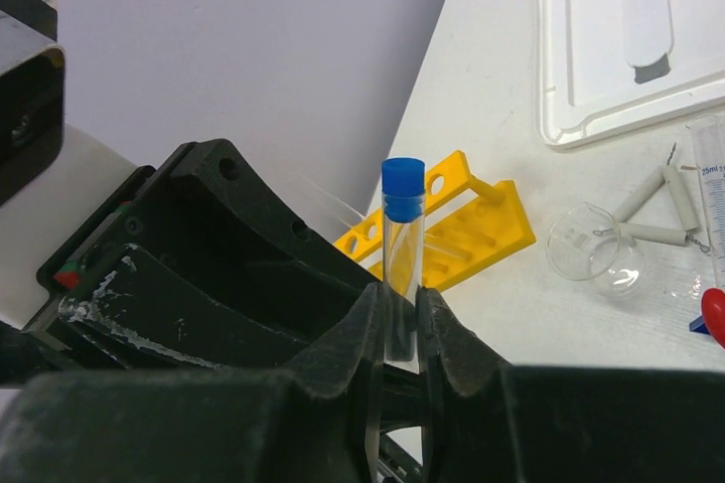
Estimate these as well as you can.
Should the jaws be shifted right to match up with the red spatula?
yep

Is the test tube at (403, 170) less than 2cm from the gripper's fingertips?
nope

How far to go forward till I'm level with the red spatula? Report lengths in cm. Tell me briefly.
5.3cm along the approach axis.

